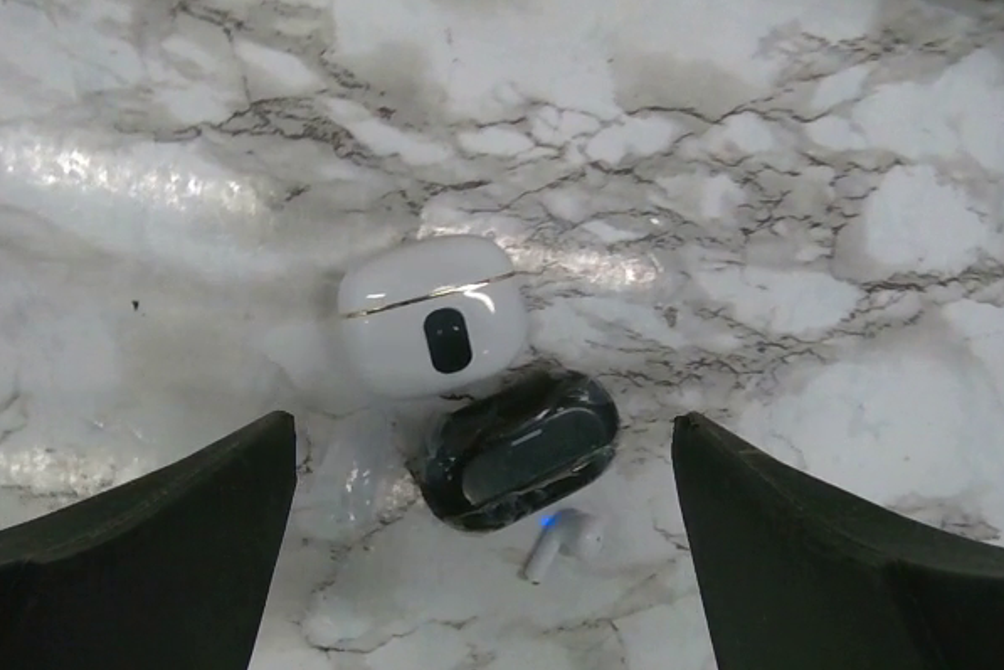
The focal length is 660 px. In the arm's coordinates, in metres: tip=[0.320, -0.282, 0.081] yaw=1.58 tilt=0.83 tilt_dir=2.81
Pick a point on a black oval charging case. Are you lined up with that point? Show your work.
Black oval charging case: at (517, 446)
Where the gripper would land if it went straight down: (440, 395)
Error right in the image: about 0.023 m
Error up in the image: about -0.017 m
Image right, in the arm's axes = (cos(yaw), sin(yaw)) = (cos(1.58), sin(1.58)) = (-0.009, 1.000)
Image up, in the arm's axes = (-sin(yaw), cos(yaw)) = (-1.000, -0.009)
Move = error right * image right + error up * image up = 0.023 * (-0.009, 1.000) + (-0.017) * (-1.000, -0.009) = (0.017, 0.023) m
Target = tip + move = (0.320, -0.282) + (0.017, 0.023) = (0.337, -0.259) m
Distance to move = sqrt(0.017^2 + 0.023^2) = 0.029 m
Lined up (within 0.02 m)? 0.029 >= 0.02, so no
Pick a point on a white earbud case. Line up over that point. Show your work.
White earbud case: at (433, 312)
Where the gripper would land if it went straight down: (440, 395)
Error right in the image: about -0.002 m
Error up in the image: about 0.023 m
Image right, in the arm's axes = (cos(yaw), sin(yaw)) = (cos(1.58), sin(1.58)) = (-0.009, 1.000)
Image up, in the arm's axes = (-sin(yaw), cos(yaw)) = (-1.000, -0.009)
Move = error right * image right + error up * image up = -0.002 * (-0.009, 1.000) + 0.023 * (-1.000, -0.009) = (-0.023, -0.002) m
Target = tip + move = (0.320, -0.282) + (-0.023, -0.002) = (0.297, -0.284) m
Distance to move = sqrt((-0.023)^2 + (-0.002)^2) = 0.023 m
Lined up before the move (within 0.02 m)? 0.023 >= 0.02, so no
